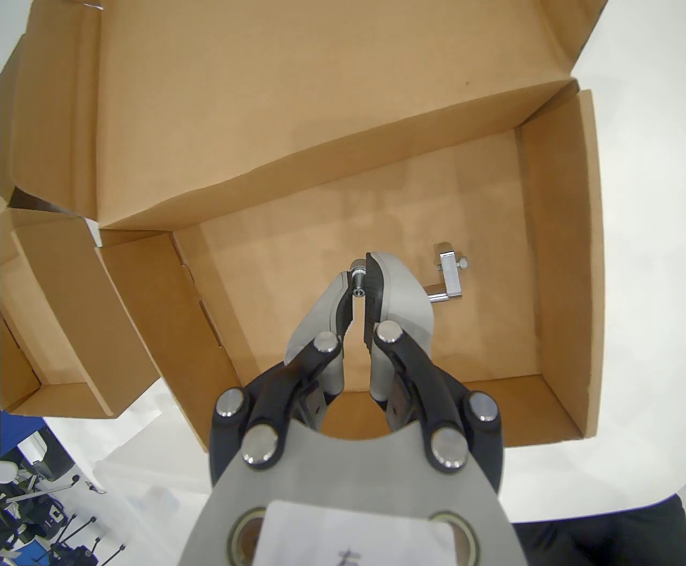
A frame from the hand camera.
line length the box @ (299,226) to the silver bracket @ (448,275) (inches)	4.9
the box @ (299,226) depth value (inches)	8.5
measured depth of the silver bracket @ (448,275) (inches)	7.2
Distance (the point at (184,212), the point at (265,368)) (inches)	6.7
less depth (the point at (395,251) vs the point at (594,254))	point at (594,254)
